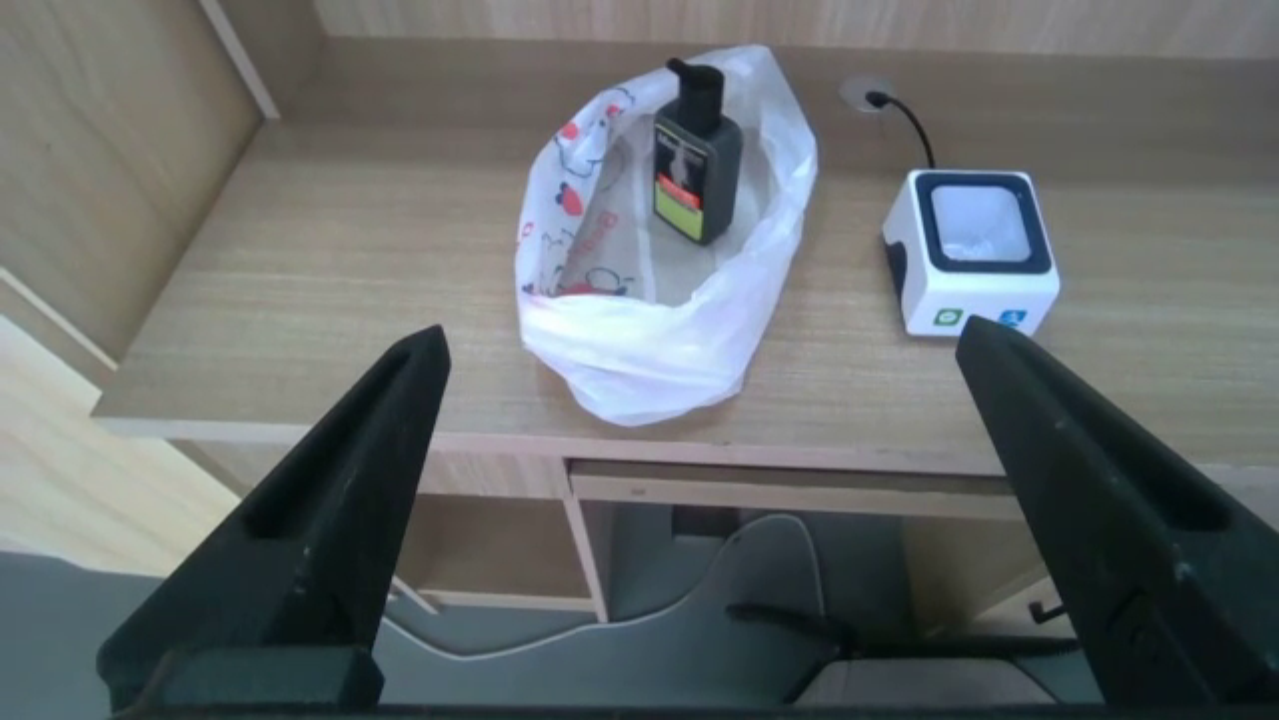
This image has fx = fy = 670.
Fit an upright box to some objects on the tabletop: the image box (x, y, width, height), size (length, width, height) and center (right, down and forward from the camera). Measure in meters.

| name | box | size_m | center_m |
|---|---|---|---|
| white cube device | [883, 170, 176, 166] | [0.107, 0.096, 0.067] | [0.238, -0.074, 0.495] |

